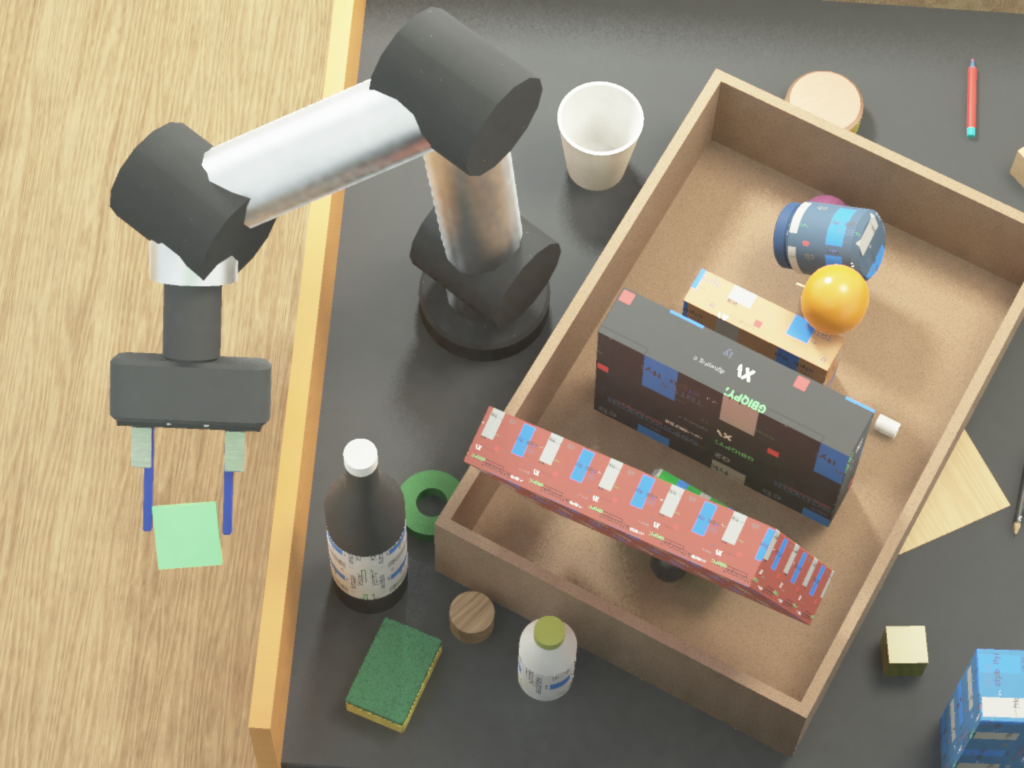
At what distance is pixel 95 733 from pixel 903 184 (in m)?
1.372

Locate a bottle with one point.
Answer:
(547, 658)

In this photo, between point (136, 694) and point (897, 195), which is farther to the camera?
point (136, 694)

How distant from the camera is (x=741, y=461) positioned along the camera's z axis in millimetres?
2555

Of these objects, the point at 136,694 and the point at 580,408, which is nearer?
the point at 580,408

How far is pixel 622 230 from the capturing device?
2.601 m

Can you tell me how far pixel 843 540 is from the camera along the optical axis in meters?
2.581

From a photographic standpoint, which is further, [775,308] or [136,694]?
[136,694]

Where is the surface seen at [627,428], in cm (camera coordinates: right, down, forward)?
(11.9, 4.6, 263.2)

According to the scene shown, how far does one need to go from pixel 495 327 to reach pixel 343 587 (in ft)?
1.089

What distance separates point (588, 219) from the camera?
2744 mm

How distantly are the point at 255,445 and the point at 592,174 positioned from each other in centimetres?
100.6

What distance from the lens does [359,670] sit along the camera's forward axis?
2.483 meters

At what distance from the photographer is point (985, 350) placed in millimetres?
2680

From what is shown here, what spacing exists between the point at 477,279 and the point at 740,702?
0.495 metres

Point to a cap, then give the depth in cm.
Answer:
(887,426), 262.1 cm

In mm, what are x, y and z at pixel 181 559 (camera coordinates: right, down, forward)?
(-311, 165, 2391)

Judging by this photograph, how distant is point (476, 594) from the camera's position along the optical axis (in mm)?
2519

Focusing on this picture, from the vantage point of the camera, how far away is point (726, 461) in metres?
2.576
